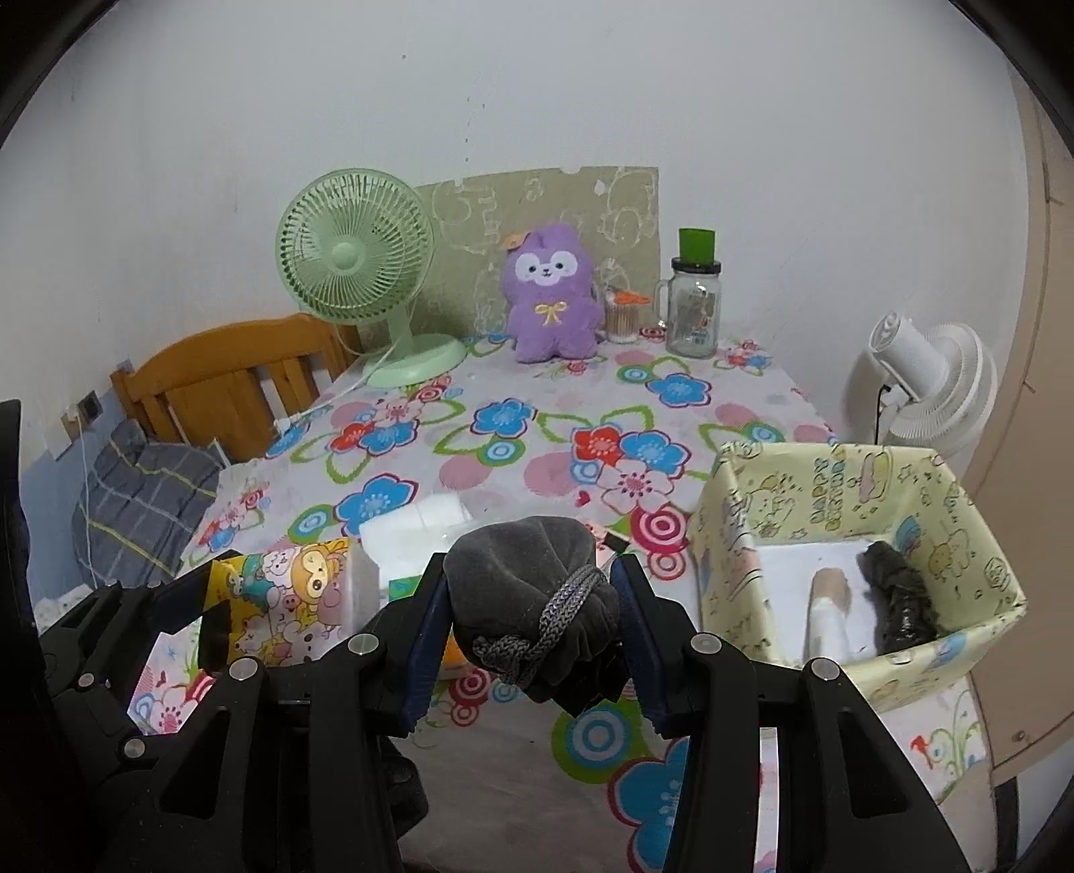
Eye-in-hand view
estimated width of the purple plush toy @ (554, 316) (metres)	0.12
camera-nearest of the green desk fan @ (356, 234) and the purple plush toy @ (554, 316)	green desk fan
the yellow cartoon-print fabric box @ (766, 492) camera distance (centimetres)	24
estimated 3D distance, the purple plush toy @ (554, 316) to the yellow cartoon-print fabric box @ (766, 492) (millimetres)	408
